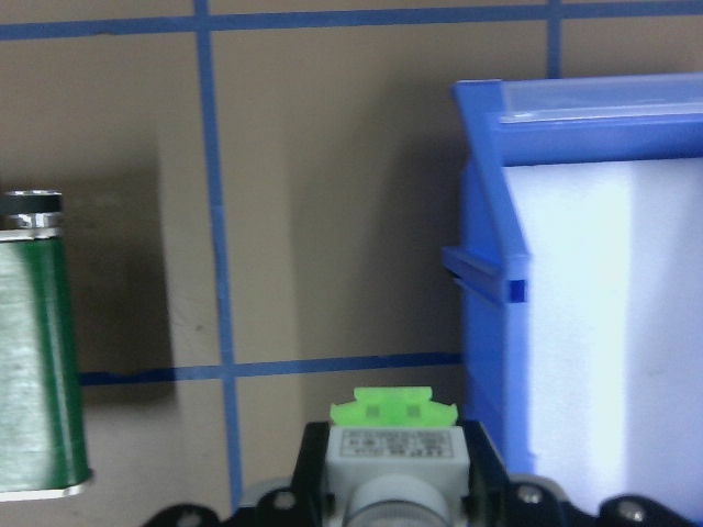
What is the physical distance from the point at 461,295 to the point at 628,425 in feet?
0.53

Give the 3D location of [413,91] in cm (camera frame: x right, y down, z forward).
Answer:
(3.9, -11.5, 34.2)

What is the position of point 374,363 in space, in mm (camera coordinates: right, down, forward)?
(13, 73, 368)

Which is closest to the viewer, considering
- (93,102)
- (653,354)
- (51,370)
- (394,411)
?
(394,411)

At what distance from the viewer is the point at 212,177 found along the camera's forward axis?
1.129 feet

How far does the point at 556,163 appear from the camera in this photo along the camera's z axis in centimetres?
34.7

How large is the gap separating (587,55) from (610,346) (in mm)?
205

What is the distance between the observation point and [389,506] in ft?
0.40

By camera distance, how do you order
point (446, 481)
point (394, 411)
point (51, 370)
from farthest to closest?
1. point (51, 370)
2. point (394, 411)
3. point (446, 481)

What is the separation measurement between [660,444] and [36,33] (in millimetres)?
523

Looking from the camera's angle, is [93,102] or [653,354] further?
[653,354]

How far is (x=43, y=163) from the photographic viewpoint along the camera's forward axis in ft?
1.11

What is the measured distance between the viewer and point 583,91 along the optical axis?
0.30 m

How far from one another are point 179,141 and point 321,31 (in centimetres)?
11.9

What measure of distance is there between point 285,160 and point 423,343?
161mm

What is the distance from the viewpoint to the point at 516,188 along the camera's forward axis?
351 mm

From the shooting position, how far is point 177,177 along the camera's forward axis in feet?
1.13

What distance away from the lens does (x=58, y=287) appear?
285 millimetres

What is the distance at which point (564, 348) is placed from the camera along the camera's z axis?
36.8cm

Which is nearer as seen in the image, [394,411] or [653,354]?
[394,411]

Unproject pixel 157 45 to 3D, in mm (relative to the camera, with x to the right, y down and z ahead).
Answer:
(-130, -142, 331)

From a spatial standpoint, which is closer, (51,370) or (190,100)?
(51,370)

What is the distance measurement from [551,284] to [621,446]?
13.5 centimetres
